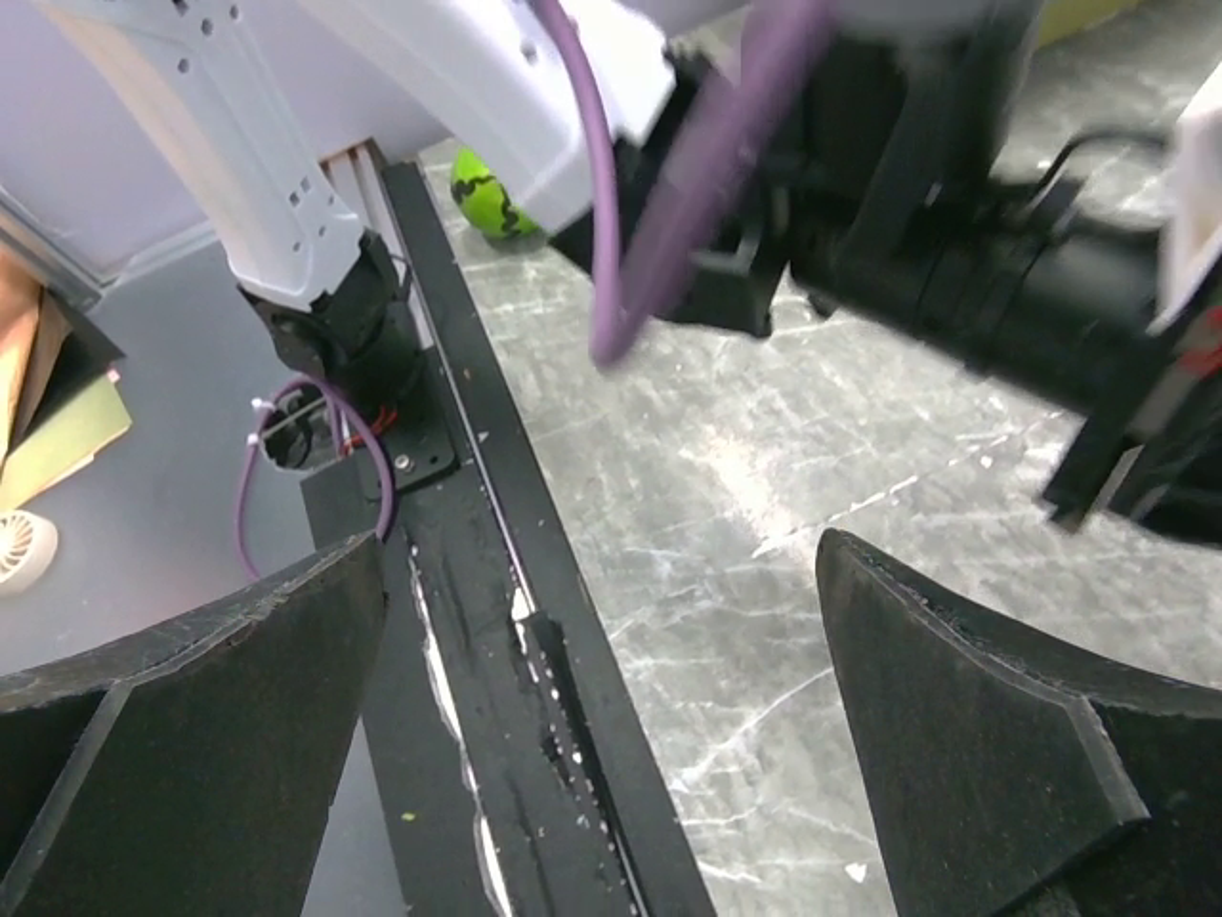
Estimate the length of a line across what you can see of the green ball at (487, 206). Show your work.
Physical size ≈ 7.1 cm
Opposite edges: (453, 166), (515, 238)
Size in the image = √((515 - 453)² + (238 - 166)²) = 95 px
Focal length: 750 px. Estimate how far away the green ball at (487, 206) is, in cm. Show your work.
Distance from the camera = focal length × physical size / size in the image = 750 × 7.1 / 95 = 56.1 cm
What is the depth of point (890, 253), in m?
0.225
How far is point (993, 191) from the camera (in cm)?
21.4
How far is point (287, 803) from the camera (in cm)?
10.7
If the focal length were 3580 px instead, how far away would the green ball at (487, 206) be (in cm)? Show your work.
Distance from the camera = focal length × physical size / size in the image = 3580 × 7.1 / 95 = 267.6 cm
